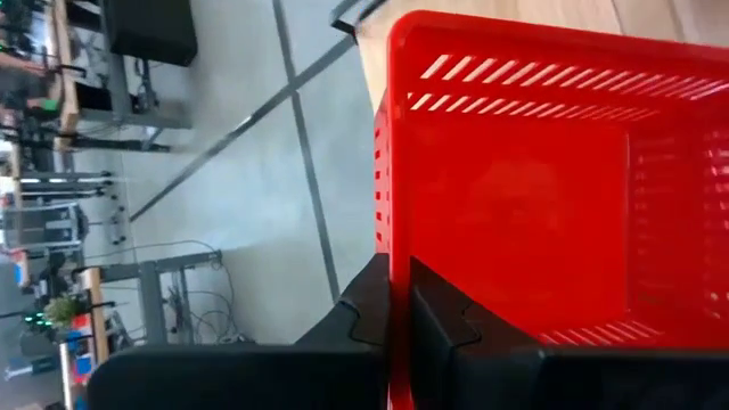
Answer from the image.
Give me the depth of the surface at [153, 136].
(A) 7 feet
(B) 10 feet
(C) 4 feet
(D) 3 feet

(B) 10 feet

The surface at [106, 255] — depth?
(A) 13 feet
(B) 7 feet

(A) 13 feet

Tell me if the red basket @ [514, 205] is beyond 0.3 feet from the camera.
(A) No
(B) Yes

(B) Yes

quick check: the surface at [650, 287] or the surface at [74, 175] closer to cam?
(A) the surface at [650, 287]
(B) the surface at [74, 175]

(A) the surface at [650, 287]

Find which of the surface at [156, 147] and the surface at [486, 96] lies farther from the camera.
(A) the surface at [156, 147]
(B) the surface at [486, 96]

(A) the surface at [156, 147]

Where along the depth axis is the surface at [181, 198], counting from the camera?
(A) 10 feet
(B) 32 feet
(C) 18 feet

(A) 10 feet

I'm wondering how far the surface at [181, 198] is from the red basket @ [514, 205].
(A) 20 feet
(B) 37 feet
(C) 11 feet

(C) 11 feet

